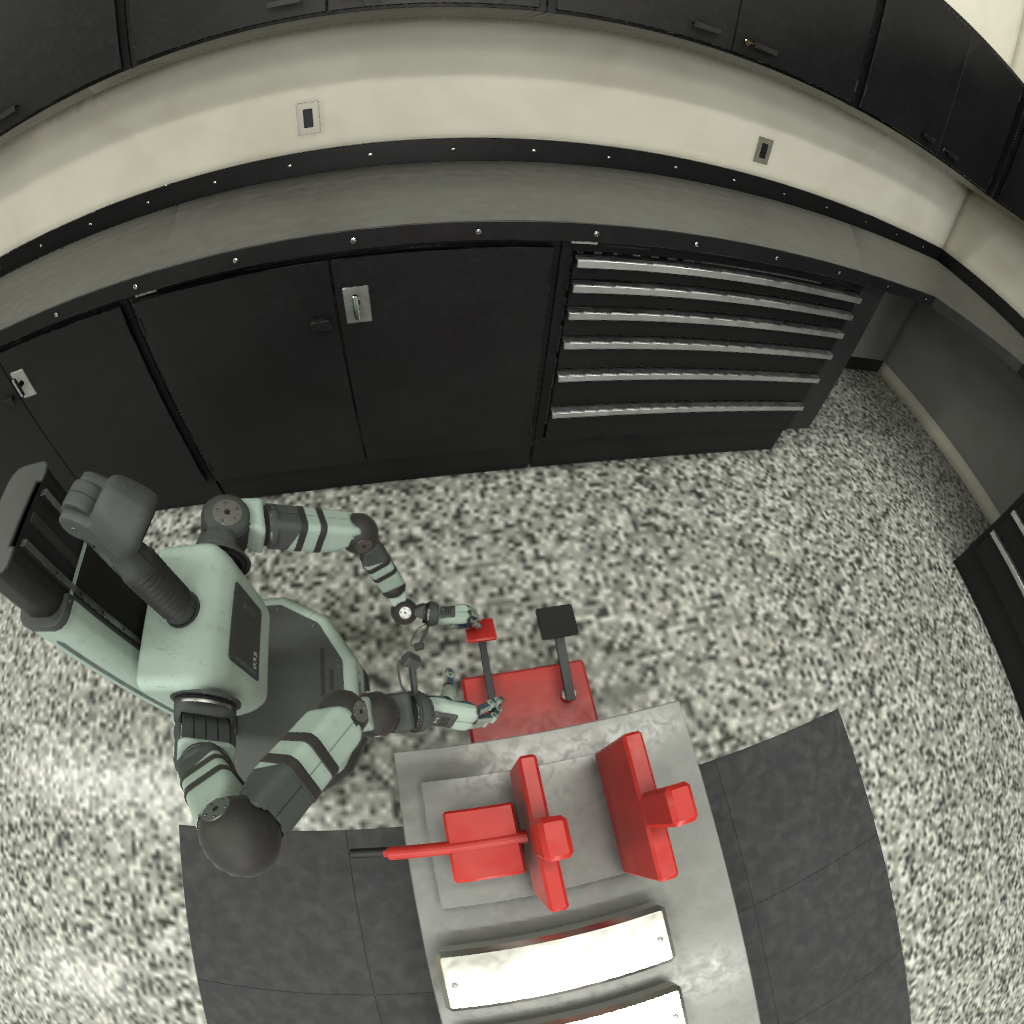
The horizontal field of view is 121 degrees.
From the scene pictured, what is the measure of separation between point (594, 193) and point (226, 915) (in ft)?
7.505

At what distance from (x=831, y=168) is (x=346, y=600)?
2724 millimetres

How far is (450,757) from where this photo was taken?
99.9 cm

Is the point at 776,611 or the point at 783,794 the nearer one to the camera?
the point at 783,794

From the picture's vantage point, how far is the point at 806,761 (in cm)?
116.1

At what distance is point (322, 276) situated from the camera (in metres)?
1.016

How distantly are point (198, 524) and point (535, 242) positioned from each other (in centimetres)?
148.9

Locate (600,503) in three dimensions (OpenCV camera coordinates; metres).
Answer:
(0.318, -0.031, 1.717)

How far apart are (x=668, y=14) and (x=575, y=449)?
1538 mm

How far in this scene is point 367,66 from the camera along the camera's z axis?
104.8cm

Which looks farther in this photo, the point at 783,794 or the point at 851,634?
the point at 851,634

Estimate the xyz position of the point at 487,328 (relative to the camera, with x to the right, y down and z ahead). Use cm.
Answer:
(-6.6, -49.7, 124.4)

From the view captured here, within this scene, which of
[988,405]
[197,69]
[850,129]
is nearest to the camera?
[197,69]

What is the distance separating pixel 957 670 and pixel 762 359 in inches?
61.35

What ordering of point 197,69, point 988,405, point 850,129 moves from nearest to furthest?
point 197,69
point 850,129
point 988,405

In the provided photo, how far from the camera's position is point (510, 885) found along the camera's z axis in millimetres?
815

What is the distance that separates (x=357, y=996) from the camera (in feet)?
2.373

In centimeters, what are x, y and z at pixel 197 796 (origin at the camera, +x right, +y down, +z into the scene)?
(-35.2, 31.9, 39.4)

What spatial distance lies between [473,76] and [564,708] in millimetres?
1995

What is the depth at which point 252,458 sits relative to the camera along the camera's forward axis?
1433 millimetres

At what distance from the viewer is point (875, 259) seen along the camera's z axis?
135.7 cm

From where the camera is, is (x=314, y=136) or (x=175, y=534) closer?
(x=314, y=136)

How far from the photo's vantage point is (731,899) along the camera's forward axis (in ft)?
2.601
